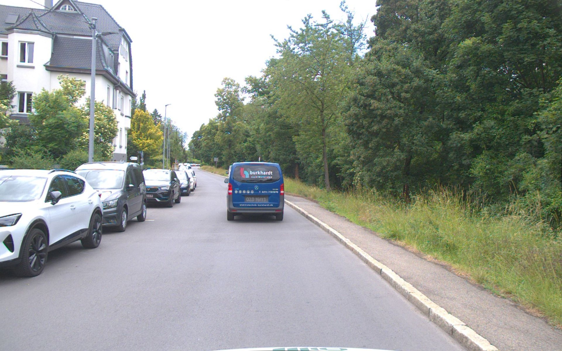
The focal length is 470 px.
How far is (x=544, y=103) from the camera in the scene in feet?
52.9

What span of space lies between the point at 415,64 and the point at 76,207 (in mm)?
16062

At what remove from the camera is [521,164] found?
52.0ft

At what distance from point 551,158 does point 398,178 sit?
8.30 metres

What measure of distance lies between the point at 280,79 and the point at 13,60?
897 inches

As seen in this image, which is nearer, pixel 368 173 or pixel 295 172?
pixel 368 173

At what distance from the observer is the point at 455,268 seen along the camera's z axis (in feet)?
23.5

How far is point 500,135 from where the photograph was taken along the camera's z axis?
681 inches

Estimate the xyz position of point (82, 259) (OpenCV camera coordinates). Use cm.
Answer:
(-287, 117, 667)

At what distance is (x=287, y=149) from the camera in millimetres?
67429

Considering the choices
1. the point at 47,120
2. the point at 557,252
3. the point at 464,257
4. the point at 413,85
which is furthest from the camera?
the point at 47,120

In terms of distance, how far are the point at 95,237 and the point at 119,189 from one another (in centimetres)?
335

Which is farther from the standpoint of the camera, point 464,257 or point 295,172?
point 295,172

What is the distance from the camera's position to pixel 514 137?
57.3ft

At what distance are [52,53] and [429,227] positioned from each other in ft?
126

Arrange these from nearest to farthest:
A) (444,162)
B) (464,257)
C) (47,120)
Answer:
(464,257), (444,162), (47,120)

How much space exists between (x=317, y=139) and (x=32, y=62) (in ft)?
79.7

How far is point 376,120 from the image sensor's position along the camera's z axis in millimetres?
20677

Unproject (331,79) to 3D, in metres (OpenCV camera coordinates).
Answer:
(3.38, -6.45, 34.54)

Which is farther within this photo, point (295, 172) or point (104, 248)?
point (295, 172)

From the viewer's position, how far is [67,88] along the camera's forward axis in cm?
3549

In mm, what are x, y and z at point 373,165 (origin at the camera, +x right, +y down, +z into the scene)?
(4029, -325, 21649)

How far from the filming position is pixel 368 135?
69.2 ft
